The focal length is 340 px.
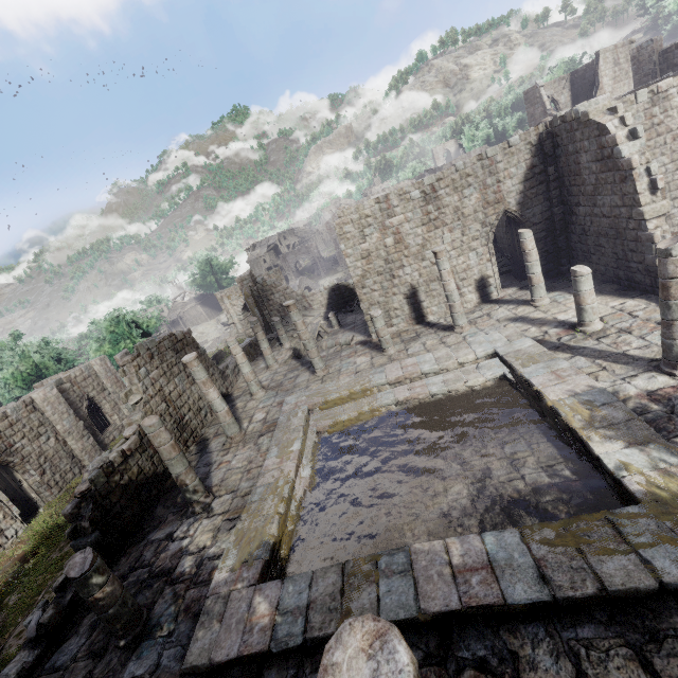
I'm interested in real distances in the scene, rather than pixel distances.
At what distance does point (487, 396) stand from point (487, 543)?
5.59 meters

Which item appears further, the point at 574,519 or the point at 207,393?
the point at 207,393

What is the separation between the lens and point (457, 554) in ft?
19.8

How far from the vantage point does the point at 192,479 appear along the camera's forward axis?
10.5 m

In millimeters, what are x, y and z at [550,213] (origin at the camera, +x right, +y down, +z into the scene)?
(10111, -6006, 16219)

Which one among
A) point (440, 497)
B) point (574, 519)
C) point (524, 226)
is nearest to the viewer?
point (574, 519)

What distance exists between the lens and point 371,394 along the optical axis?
13414 mm

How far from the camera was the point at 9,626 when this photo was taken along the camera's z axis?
1200 cm

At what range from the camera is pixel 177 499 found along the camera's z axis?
11773 millimetres

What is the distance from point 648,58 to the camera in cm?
2250

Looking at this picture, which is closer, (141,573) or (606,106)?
(141,573)

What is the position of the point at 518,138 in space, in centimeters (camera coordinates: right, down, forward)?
(806, -901, 1522)

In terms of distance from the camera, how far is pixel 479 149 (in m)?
56.6

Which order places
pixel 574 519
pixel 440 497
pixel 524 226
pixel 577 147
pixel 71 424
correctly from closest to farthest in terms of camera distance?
pixel 574 519, pixel 440 497, pixel 577 147, pixel 524 226, pixel 71 424

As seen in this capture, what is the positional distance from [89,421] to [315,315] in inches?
699

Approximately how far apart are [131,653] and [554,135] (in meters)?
22.1

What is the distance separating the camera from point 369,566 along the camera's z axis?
649 centimetres

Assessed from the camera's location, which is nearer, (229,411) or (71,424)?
(229,411)

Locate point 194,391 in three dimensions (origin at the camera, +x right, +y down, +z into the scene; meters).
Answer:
(-7.03, 2.55, 16.48)

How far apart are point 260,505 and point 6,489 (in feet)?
65.1

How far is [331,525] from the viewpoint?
28.2 ft

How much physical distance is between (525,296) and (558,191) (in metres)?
4.92

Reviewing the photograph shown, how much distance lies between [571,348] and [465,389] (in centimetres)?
359
